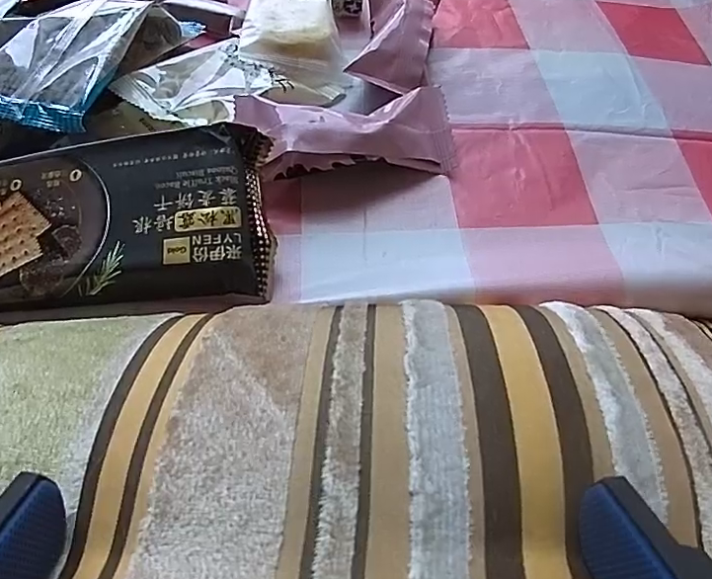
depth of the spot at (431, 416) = 0.121 m
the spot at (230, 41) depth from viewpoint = 0.255 m
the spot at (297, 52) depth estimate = 0.250 m
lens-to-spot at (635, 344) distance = 0.153 m
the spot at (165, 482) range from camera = 0.109 m
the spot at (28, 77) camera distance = 0.218 m
